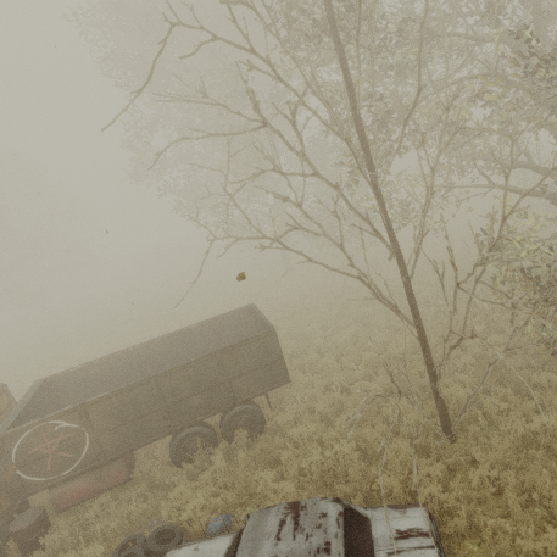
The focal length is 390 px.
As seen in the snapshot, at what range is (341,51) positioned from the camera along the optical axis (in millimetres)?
6001

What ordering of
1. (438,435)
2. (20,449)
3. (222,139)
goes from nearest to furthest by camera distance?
1. (438,435)
2. (20,449)
3. (222,139)

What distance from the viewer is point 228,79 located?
15.5 m

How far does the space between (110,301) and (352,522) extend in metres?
30.5

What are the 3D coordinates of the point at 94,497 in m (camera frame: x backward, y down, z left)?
(-9.38, 4.71, 3.91)

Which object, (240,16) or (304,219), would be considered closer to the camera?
(240,16)

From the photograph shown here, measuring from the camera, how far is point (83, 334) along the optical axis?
23738 mm

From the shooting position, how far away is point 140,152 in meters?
23.1

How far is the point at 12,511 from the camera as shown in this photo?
9.85 m

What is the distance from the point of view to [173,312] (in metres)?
23.2

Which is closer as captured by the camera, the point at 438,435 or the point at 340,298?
the point at 438,435

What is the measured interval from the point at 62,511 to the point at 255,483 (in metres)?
4.23

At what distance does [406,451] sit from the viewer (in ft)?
25.0

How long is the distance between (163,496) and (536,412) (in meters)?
8.25

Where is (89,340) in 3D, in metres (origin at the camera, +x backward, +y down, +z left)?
(-23.06, 3.30, 10.22)

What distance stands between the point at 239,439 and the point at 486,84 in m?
9.50

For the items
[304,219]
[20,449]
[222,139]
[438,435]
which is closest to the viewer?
[438,435]

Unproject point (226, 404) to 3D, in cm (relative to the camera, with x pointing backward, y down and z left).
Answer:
(-970, 293, 117)

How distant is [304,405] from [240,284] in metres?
15.9

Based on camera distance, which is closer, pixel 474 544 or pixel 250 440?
pixel 474 544

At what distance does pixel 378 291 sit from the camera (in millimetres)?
7267

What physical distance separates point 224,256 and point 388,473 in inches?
1146

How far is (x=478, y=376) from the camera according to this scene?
29.4 ft
